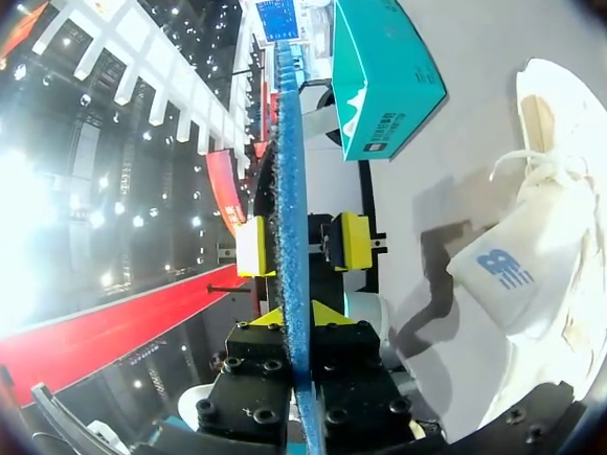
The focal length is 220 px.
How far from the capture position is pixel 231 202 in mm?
6346

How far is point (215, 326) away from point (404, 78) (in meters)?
7.722

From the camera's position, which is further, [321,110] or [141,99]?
[141,99]

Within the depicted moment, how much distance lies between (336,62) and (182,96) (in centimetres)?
679.5

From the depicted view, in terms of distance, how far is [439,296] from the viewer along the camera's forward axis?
364mm

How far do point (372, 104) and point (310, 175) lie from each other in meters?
2.318

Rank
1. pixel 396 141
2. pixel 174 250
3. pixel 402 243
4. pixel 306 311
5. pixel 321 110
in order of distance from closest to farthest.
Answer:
pixel 306 311
pixel 396 141
pixel 402 243
pixel 321 110
pixel 174 250

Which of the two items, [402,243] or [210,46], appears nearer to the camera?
[402,243]

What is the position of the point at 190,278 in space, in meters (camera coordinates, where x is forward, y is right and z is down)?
(5.574, -3.162, 1.460)

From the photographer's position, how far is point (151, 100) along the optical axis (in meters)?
4.104

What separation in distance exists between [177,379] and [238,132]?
323.54 inches

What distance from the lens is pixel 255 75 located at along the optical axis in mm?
6733

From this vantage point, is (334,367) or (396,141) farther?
(396,141)

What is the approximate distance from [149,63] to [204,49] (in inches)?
114.27

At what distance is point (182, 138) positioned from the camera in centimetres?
538.2

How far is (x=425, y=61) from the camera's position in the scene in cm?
25.1

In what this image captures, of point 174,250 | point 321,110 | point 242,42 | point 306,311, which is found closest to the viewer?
point 306,311

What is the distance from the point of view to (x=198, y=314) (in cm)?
615.8

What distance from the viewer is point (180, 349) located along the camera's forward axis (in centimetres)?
506.5

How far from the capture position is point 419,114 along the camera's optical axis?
33.0 centimetres

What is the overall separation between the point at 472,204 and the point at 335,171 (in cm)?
240.8

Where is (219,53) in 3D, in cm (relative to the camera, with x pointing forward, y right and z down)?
(586.6, -310.6, -637.0)

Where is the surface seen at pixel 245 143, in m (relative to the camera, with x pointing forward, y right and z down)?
(6.839, -1.932, -2.777)
